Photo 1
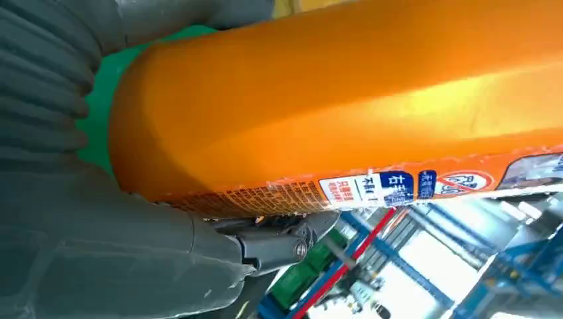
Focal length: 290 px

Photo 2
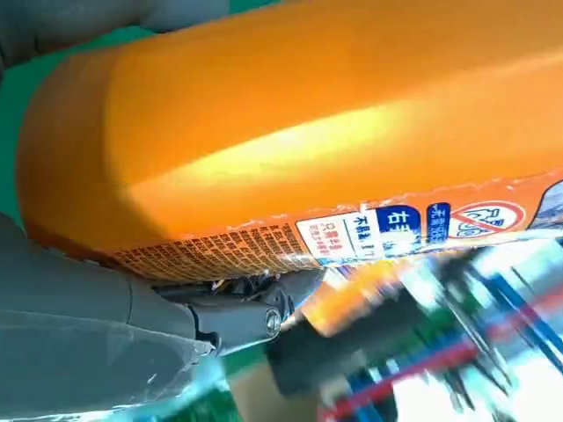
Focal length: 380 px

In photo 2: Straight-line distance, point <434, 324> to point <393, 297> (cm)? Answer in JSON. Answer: {"estimate_cm": 194}
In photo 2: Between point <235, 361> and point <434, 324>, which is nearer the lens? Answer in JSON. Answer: {"estimate": "point <235, 361>"}
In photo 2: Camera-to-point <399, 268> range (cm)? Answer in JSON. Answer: {"estimate_cm": 49}
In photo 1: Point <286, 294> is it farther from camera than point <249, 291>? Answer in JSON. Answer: {"estimate": true}
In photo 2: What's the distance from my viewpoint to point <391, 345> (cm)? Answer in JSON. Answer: {"estimate_cm": 66}
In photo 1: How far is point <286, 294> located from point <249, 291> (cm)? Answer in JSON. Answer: {"estimate_cm": 195}
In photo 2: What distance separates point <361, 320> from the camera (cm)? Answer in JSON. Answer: {"estimate_cm": 60}
